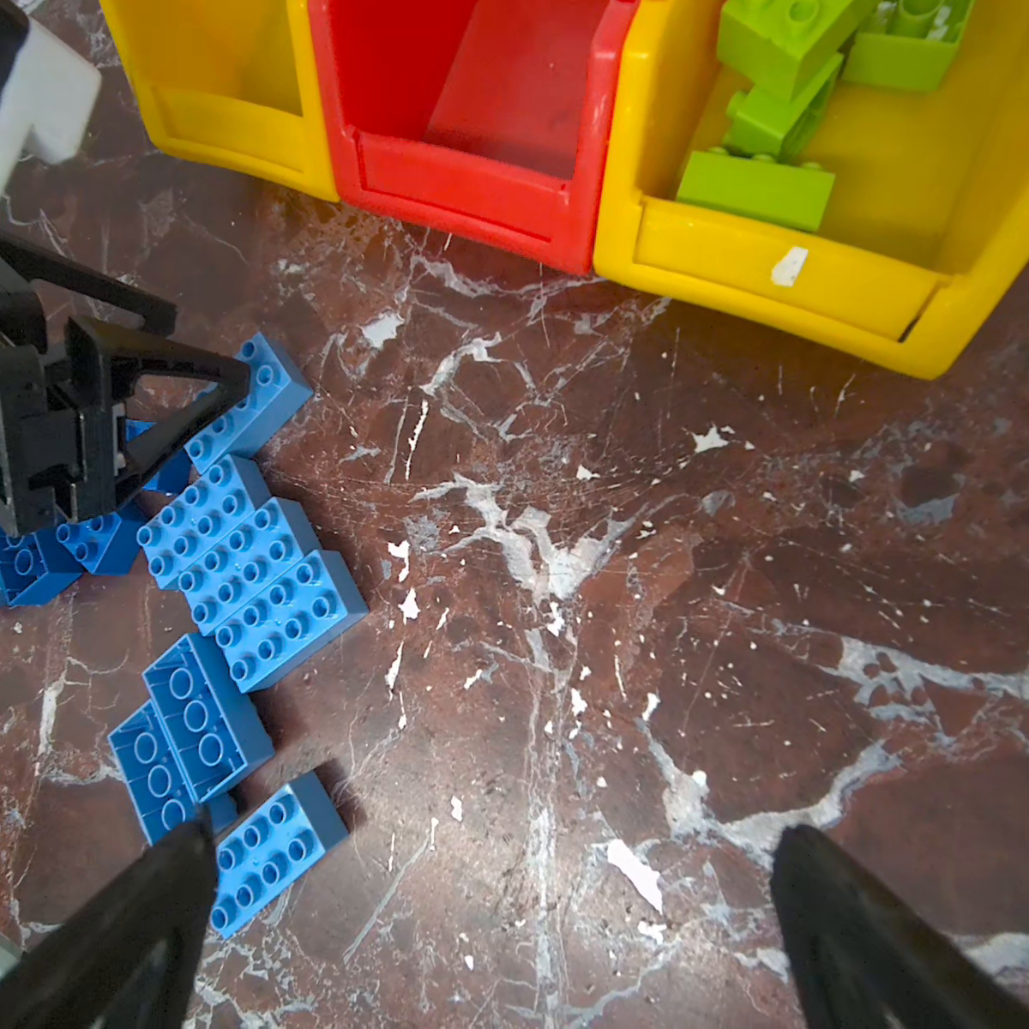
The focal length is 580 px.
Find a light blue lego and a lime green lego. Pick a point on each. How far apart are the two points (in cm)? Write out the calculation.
Light blue lego: pixel (293, 830), depth ~ 24.8 cm
Lime green lego: pixel (767, 190), depth ~ 19.5 cm
Difference across the image ~ 28.8 cm
Depth difference = 24.8 - 19.5 = 5.3 cm
Total distance = sqrt(difference across the image**2 + depth difference**2) = sqrt(28.8**2 + 5.3**2) = 29.3 cm
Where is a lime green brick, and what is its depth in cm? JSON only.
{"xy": [773, 126], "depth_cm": 19.7}
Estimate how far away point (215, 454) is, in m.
0.28
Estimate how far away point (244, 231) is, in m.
0.31
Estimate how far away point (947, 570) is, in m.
0.20
